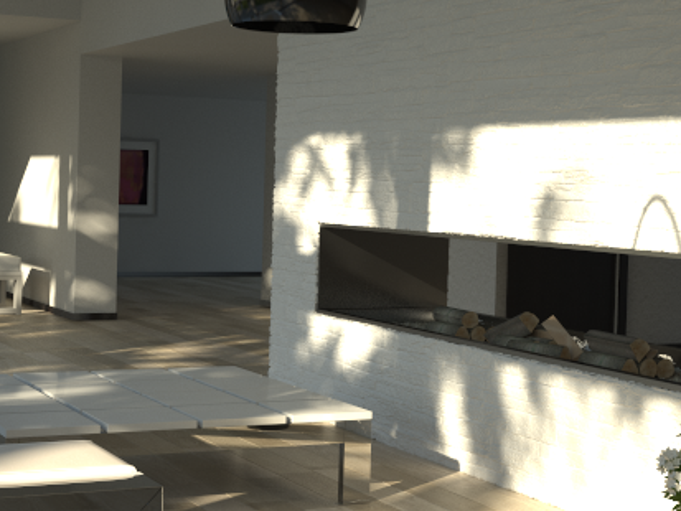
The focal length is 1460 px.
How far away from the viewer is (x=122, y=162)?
15516 millimetres

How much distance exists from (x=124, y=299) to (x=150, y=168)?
3.17 meters

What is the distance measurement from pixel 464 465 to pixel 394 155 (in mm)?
1309

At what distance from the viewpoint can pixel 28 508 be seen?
1.93 meters

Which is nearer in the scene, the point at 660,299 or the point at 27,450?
the point at 27,450

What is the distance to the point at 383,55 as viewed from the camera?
6045mm

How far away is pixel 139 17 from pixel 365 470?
5255 mm

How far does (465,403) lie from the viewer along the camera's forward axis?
17.8 feet

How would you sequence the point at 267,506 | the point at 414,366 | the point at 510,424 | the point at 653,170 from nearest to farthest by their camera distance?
the point at 653,170 → the point at 267,506 → the point at 510,424 → the point at 414,366

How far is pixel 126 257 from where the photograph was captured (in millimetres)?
15600

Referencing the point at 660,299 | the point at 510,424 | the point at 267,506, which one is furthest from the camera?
the point at 660,299

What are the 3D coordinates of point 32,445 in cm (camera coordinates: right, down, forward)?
(-47, 29, 223)

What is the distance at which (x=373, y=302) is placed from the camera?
6.75 meters

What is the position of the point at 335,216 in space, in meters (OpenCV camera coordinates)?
(-0.02, -0.17, 6.44)

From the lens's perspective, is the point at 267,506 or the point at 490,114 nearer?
the point at 267,506

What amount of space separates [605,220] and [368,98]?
5.77 ft

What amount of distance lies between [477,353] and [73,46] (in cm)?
628

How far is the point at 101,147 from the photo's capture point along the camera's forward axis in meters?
10.8

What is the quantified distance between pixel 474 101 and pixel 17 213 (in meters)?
7.63

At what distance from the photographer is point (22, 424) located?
4.45m

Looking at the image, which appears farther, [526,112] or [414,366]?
[414,366]

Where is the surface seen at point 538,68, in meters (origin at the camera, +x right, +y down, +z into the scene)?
(0.68, -0.64, 5.00)

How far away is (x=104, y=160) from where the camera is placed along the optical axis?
35.4ft
